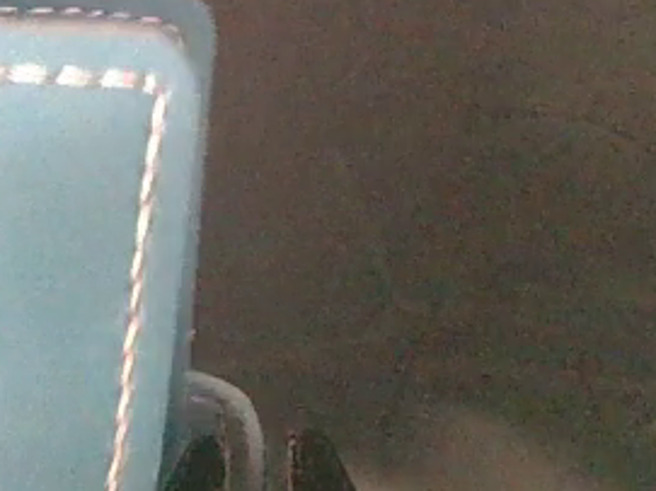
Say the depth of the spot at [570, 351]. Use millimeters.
~126 mm.
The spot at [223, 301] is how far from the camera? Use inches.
~5.4 in.
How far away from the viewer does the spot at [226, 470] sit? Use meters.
~0.088 m.
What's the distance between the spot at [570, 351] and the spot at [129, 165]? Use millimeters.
~73 mm.
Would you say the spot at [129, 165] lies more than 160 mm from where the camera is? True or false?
False.
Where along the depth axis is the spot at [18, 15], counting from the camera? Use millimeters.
~68 mm.
